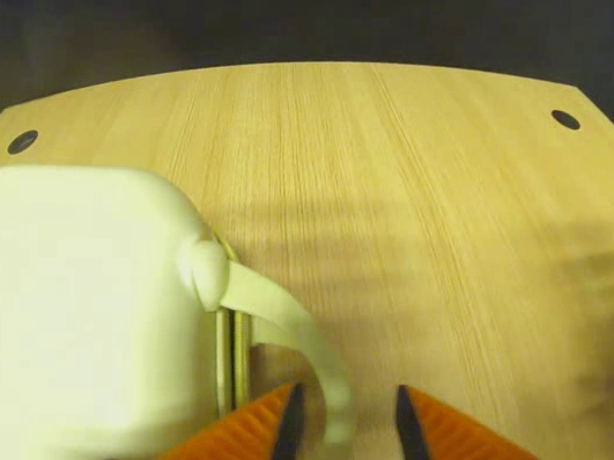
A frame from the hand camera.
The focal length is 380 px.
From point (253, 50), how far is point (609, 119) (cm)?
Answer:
64.6 cm
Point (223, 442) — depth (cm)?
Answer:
9.3 cm
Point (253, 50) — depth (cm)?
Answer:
45.8 cm
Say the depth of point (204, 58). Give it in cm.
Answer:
46.0 cm
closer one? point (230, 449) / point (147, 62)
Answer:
point (230, 449)
